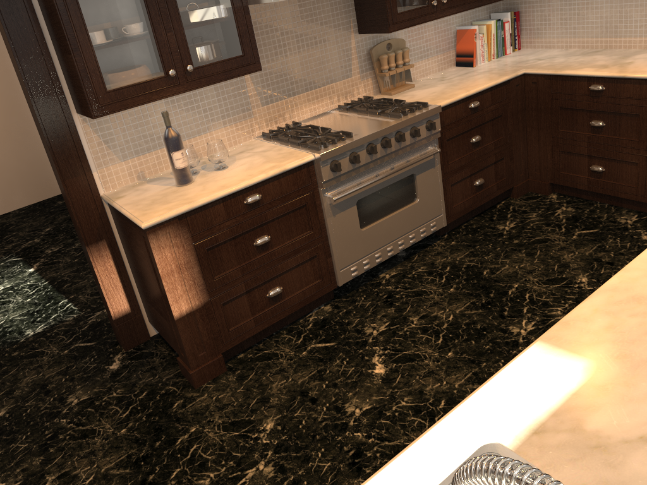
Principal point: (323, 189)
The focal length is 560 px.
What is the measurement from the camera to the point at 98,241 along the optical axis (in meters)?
2.93

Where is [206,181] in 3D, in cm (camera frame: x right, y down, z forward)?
(-58, -4, 278)

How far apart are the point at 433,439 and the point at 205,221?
173cm

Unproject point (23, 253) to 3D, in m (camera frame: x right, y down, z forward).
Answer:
(-2.55, 0.54, 4.73)

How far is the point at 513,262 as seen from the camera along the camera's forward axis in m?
3.28

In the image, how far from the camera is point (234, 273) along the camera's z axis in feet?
9.05

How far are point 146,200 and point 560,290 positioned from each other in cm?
218

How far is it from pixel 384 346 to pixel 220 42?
1.73 metres

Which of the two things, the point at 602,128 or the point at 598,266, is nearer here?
the point at 598,266

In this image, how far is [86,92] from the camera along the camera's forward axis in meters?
2.47

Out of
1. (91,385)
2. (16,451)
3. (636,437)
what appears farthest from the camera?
(91,385)

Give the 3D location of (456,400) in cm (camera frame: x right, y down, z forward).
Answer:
(57, 90, 238)

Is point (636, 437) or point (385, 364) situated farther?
point (385, 364)

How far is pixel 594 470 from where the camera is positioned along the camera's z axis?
97cm

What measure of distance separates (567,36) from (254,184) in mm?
2786

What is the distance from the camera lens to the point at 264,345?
296cm

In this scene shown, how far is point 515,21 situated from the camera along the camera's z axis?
14.2 ft

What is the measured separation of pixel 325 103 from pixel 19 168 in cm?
388

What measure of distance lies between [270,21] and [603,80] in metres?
2.05

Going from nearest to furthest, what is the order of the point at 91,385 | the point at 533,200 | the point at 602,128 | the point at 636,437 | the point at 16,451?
the point at 636,437
the point at 16,451
the point at 91,385
the point at 602,128
the point at 533,200

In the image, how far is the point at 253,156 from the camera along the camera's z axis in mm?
3026

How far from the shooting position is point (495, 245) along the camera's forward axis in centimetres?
350

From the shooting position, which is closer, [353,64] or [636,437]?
[636,437]
